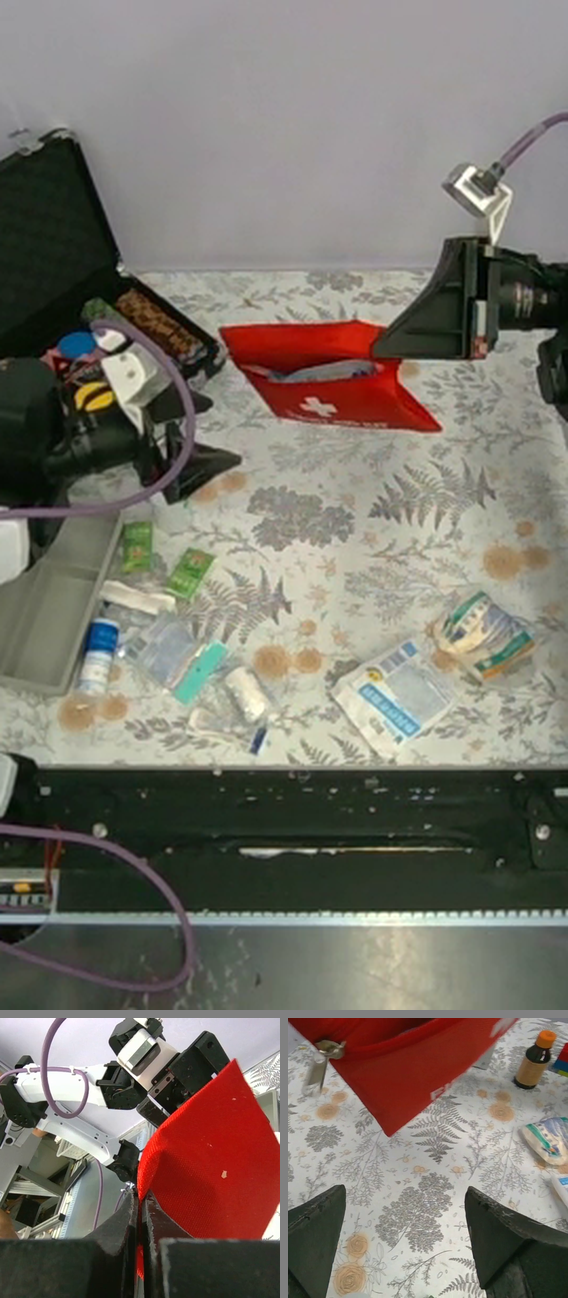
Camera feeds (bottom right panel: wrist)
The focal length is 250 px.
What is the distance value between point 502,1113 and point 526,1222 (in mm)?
397

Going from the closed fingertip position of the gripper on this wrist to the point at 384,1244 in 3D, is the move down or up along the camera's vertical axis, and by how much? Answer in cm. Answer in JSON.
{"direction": "down", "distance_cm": 9.1}

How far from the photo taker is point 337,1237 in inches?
5.08

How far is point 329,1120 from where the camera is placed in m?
0.431

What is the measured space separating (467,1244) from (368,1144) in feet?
0.706

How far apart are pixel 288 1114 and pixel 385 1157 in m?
0.203

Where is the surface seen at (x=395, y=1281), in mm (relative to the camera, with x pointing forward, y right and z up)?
(297, -39, -149)

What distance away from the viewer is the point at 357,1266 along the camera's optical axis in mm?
303

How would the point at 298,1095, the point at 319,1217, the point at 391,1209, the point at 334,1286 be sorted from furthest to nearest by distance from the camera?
the point at 298,1095, the point at 391,1209, the point at 334,1286, the point at 319,1217

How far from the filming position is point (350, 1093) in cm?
47.1

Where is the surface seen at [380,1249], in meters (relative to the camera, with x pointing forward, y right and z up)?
(0.316, -0.061, -0.117)

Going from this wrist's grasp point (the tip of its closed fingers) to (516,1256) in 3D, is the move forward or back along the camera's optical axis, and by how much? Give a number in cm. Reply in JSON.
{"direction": "back", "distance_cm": 6.7}

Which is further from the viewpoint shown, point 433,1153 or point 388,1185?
point 433,1153

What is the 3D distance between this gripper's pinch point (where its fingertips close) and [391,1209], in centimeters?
21.0

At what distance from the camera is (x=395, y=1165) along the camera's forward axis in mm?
388

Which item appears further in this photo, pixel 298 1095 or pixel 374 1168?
pixel 298 1095

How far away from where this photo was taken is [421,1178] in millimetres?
378

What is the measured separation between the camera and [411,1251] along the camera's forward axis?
318 mm

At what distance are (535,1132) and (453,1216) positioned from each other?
0.639ft

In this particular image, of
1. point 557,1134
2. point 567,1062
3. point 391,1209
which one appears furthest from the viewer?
point 567,1062

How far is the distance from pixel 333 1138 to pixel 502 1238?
1.218ft

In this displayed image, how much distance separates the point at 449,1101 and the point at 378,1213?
9.86 inches

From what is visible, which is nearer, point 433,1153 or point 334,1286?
point 334,1286

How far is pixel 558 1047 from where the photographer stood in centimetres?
59.4

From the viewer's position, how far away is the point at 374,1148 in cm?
40.3

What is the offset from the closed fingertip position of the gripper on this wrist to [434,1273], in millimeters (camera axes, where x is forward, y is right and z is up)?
(158, 22, -122)

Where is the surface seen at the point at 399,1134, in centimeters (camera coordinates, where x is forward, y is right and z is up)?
(42.4, -4.9, 4.0)
